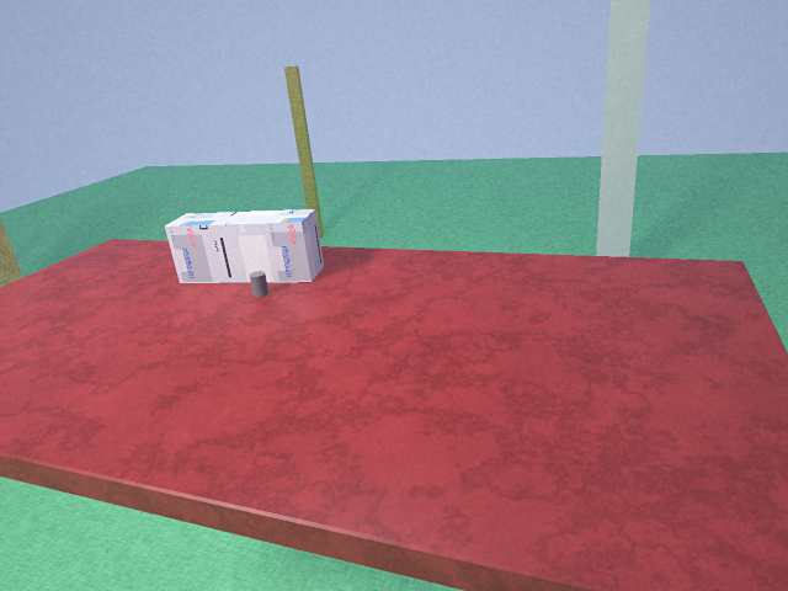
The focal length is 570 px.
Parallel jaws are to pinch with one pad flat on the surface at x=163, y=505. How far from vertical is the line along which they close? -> about 90 degrees
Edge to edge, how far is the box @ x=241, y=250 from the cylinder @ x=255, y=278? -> about 3 cm
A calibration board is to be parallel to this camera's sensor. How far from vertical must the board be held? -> about 24 degrees
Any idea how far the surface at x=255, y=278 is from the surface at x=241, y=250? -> about 6 cm
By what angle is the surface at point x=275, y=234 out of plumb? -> about 0 degrees
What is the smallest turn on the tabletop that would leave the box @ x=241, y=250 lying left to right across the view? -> about 11 degrees
